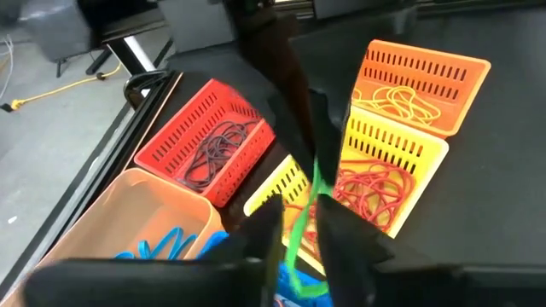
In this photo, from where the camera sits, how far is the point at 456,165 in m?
0.28

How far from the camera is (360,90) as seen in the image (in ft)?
1.20

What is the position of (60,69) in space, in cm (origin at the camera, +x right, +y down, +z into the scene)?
(-197.0, -79.7, 250.7)

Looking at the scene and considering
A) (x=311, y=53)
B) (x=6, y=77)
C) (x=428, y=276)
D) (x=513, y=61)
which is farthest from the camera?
(x=6, y=77)

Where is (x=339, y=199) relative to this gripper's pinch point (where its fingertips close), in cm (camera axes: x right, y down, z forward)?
(5.5, 2.5, 17.2)

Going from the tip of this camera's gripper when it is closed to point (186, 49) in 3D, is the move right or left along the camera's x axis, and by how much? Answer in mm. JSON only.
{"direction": "left", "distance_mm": 40}

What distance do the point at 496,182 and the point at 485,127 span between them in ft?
0.23

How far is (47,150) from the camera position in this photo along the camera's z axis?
1.83 metres

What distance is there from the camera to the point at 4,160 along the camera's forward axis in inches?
73.19

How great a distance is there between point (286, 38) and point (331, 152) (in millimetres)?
49

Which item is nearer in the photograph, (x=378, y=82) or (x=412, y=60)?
(x=412, y=60)

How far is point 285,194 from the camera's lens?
275mm

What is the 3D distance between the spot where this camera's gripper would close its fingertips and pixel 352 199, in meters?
0.18

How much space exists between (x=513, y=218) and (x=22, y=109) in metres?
3.04

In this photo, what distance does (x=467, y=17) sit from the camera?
0.41 metres

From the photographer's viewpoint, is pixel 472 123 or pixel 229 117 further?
pixel 229 117

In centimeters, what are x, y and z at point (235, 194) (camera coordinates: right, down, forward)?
(-4.6, 4.5, 32.0)

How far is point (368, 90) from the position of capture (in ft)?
1.19

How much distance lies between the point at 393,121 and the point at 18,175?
2292 mm

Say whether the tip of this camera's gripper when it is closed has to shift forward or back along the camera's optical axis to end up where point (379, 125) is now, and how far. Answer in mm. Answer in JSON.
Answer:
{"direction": "forward", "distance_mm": 160}

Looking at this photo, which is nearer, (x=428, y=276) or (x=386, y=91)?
(x=428, y=276)

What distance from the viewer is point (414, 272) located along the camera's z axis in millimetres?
43

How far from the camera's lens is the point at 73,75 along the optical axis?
238.3 cm

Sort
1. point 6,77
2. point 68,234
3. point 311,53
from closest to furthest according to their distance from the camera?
point 311,53, point 68,234, point 6,77

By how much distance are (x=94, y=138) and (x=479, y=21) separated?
204.4cm

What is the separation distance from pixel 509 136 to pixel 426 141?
0.12 metres

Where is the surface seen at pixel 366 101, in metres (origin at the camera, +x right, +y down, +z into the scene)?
(0.114, -0.069, 0.347)
